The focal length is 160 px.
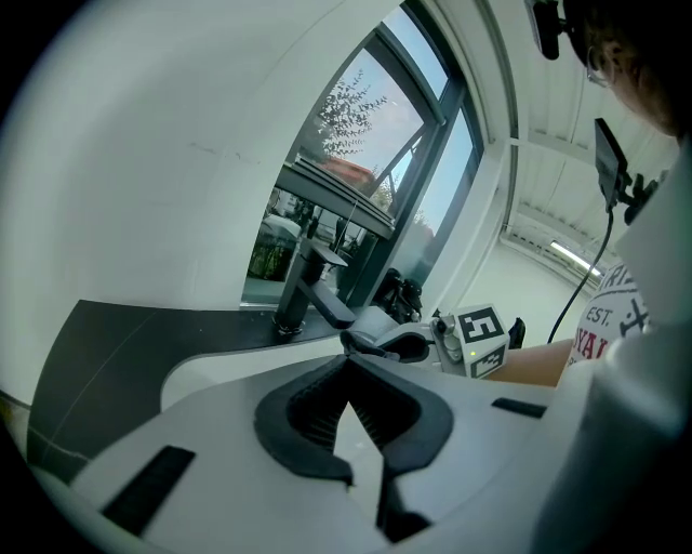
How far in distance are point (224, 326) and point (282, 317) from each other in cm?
10.9

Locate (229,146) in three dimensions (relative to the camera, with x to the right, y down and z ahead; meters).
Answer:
(-0.178, -0.199, 0.180)

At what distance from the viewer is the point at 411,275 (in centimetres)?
170.5

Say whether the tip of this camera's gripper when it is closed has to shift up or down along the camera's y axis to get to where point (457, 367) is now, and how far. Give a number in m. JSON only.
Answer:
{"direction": "down", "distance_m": 0.065}

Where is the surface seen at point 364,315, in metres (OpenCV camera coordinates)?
(0.065, 0.137, 0.550)

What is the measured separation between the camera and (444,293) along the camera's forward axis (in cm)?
152.8

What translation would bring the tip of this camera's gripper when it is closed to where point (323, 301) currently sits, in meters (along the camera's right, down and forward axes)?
(-0.040, -0.016, 0.125)

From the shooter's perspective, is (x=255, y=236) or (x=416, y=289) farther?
(x=416, y=289)

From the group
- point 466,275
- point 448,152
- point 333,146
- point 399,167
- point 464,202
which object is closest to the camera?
point 333,146

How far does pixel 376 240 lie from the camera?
1.05 m

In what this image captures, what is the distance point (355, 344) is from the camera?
19.1 cm

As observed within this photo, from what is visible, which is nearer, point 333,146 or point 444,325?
point 444,325

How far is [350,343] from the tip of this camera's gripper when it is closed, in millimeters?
92

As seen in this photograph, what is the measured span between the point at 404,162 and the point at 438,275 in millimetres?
1132

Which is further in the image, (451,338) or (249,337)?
(249,337)

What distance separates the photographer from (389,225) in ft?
3.01

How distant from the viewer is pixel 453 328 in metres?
0.20

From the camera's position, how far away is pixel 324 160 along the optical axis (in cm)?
56.4

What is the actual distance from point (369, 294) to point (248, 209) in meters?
0.91

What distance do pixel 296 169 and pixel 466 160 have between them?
180.3 centimetres

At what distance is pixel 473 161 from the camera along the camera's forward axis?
132.0 cm

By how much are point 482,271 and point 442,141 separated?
11.177 feet

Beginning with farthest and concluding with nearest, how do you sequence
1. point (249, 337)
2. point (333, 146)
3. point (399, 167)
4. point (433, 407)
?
point (399, 167), point (333, 146), point (249, 337), point (433, 407)

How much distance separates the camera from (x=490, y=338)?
15.3 centimetres

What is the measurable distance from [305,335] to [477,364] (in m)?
0.30

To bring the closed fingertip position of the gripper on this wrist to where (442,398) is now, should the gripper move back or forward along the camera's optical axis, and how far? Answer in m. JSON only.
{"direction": "back", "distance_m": 0.061}

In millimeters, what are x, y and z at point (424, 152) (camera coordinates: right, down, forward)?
(483, -762, 808)
